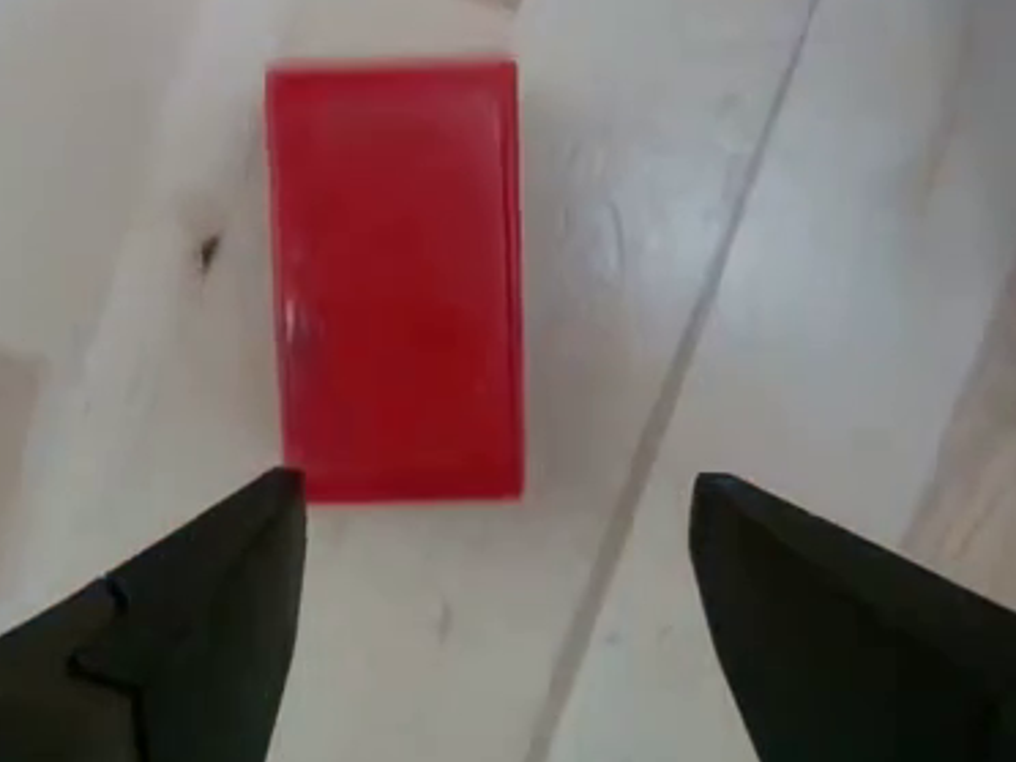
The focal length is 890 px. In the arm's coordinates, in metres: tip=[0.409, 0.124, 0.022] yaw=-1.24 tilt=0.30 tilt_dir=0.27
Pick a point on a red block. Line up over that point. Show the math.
Red block: pixel (394, 277)
Going straight down, the gripper lands at: (490, 482)
Gap right in the picture: about -0.013 m
Gap up in the picture: about 0.029 m
Picture right, in the arm's axes = (cos(yaw), sin(yaw)) = (cos(-1.24), sin(-1.24)) = (0.325, -0.946)
Picture up, in the arm's axes = (-sin(yaw), cos(yaw)) = (0.946, 0.325)
Move = gap right * picture right + gap up * picture up = -0.013 * (0.325, -0.946) + 0.029 * (0.946, 0.325) = (0.023, 0.022) m
Target = tip + move = (0.409, 0.124) + (0.023, 0.022) = (0.432, 0.146) m
Length of the move = sqrt(0.023^2 + 0.022^2) = 0.032 m
Lined up already (within 0.02 m)? 0.032 >= 0.02, so no
